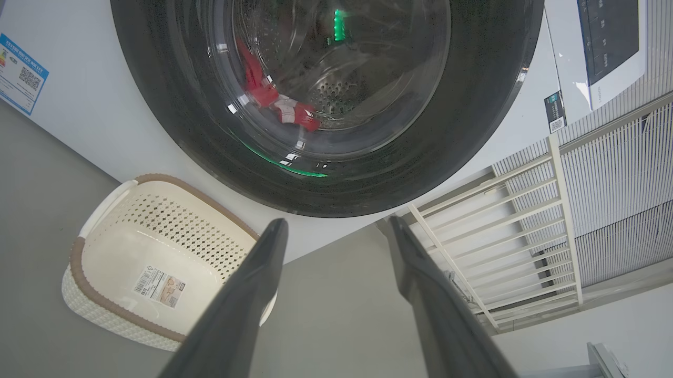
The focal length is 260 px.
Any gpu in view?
No
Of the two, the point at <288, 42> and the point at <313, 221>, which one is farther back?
The point at <313, 221>
